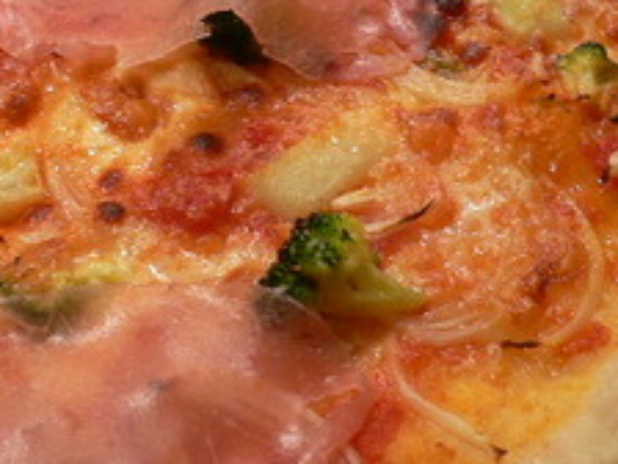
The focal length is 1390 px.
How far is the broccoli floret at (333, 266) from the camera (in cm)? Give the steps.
Edge pixels: (290, 229), (423, 306)
Actual size: about 4.0 cm
Size in pixels = sqrt((423 - 290)^2 + (306 - 229)^2) = 154 px
Distance from the camera = focal length * actual size / size in pixels = 1390 * 4.0 / 154 = 36.1 cm
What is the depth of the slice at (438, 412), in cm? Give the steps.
Edge pixels: (389, 373), (501, 460)
Actual size: about 3.5 cm
Size in pixels = sqrt((501 - 389)^2 + (460 - 373)^2) = 142 px
Distance from the camera = focal length * actual size / size in pixels = 1390 * 3.5 / 142 = 34.3 cm
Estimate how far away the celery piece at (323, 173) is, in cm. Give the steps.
Edge pixels: (265, 208), (384, 122)
Actual size: about 4.2 cm
Size in pixels = sqrt((384 - 265)^2 + (208 - 122)^2) = 147 px
Distance from the camera = focal length * actual size / size in pixels = 1390 * 4.2 / 147 = 39.7 cm
